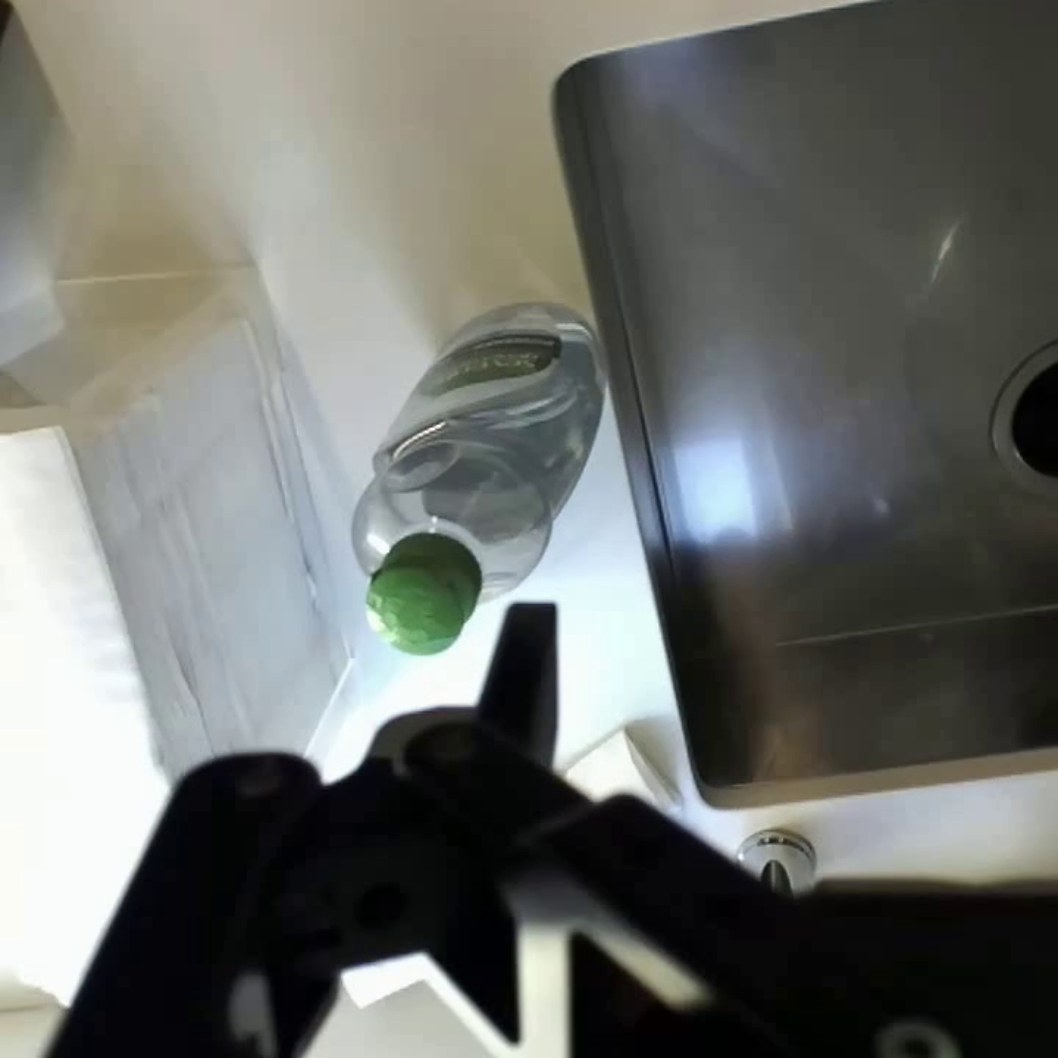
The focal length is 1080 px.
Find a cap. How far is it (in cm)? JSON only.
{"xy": [422, 589], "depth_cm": 30.5}
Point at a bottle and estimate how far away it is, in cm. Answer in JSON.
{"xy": [481, 457], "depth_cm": 34.9}
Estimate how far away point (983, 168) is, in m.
0.613
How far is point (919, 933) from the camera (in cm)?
9.1
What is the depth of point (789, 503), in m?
0.725
